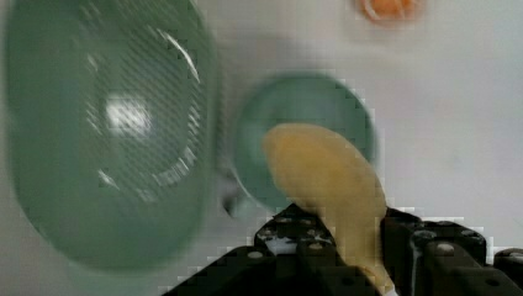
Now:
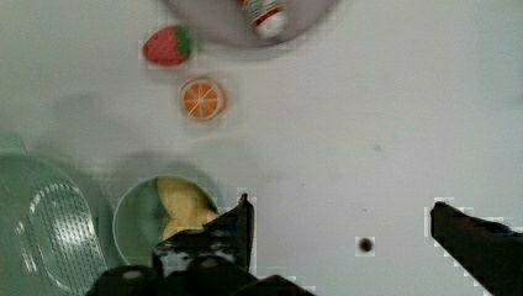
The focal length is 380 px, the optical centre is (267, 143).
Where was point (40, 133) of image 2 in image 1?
out of view
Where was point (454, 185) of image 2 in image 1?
out of view
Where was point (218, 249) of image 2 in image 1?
on the gripper
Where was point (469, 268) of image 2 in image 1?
on the gripper
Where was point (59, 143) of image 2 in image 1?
out of view
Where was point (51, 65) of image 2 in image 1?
out of view
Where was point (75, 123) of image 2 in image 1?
out of view
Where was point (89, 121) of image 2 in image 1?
out of view
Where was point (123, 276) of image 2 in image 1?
on the gripper
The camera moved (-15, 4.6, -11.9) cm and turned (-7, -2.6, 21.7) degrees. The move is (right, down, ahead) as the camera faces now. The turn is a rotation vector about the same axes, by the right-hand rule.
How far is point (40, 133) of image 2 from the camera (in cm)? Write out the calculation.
Same point in image 1: out of view, so can't triangulate
Estimated depth ≈ 48.9 cm
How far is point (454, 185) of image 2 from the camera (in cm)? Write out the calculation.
Same point in image 1: out of view, so can't triangulate
Estimated depth ≈ 46.8 cm
